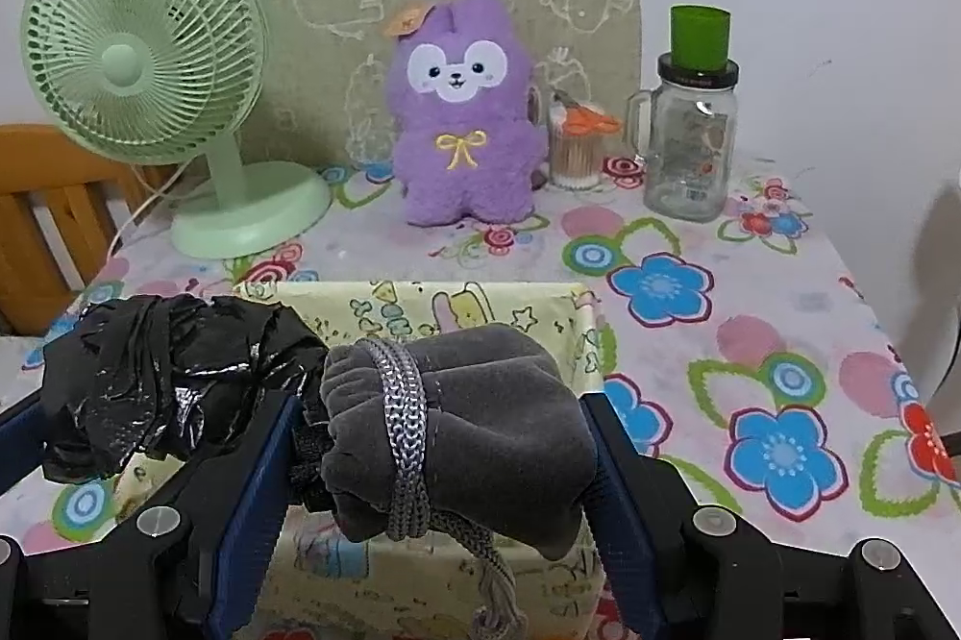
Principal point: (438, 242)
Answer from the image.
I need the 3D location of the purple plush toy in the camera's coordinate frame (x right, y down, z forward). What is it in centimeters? (2.9, -9.1, 50.6)
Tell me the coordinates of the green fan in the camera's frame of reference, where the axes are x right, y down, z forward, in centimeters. (-21.4, -16.4, 37.5)
